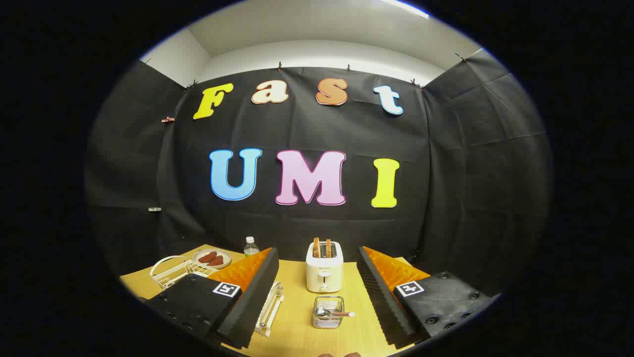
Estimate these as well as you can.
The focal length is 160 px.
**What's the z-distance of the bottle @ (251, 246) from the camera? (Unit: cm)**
52.7 cm

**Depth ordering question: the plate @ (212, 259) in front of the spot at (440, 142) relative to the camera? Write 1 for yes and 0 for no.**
1

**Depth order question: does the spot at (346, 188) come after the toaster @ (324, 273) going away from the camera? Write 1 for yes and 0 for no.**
1

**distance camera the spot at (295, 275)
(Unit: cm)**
58.3 cm

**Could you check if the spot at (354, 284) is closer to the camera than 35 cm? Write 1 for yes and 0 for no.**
0

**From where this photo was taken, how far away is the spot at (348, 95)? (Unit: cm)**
83.5 cm

